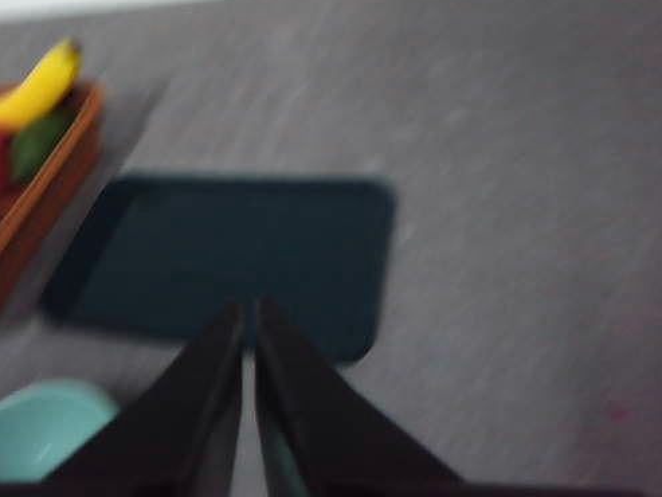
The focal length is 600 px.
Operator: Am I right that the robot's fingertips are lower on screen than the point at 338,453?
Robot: No.
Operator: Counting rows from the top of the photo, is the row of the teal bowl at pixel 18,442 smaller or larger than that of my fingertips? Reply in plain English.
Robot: The row number is larger for the teal bowl at pixel 18,442.
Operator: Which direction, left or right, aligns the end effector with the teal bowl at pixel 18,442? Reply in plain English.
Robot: To grasp the teal bowl at pixel 18,442, the jaws have to slide left.
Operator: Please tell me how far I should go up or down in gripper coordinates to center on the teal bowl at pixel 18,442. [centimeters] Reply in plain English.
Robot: The gripper's vertical error to the teal bowl at pixel 18,442, expressed in its own frame, is 21.2 cm down.
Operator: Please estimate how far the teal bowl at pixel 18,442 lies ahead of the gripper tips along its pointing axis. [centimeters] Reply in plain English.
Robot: The forward distance from the fingertips along the gripper's pointing direction to the teal bowl at pixel 18,442 is 17.9 cm.
